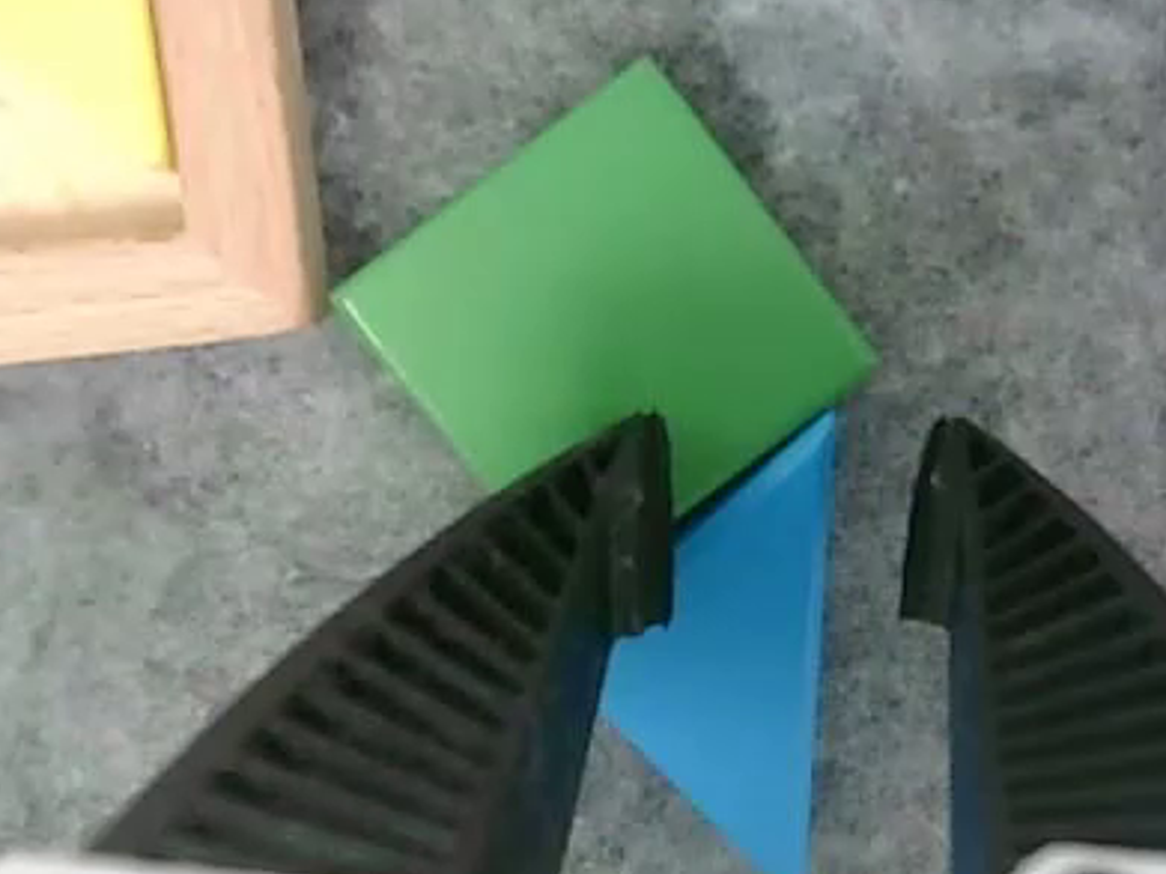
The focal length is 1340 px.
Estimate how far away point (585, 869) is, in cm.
13.4
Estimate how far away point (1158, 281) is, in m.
0.133
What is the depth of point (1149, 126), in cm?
13.1
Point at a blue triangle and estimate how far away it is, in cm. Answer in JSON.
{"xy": [717, 690], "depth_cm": 12.5}
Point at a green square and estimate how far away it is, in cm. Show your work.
Pixel: (609, 278)
Endpoints: (454, 444), (764, 210)
Size in pixels = √((764 − 454)² + (444 − 210)²) = 388 px
Real size ≈ 3.5 cm
Distance = focal length × real size / size in pixels = 1340 × 3.5 / 388 = 12.1 cm
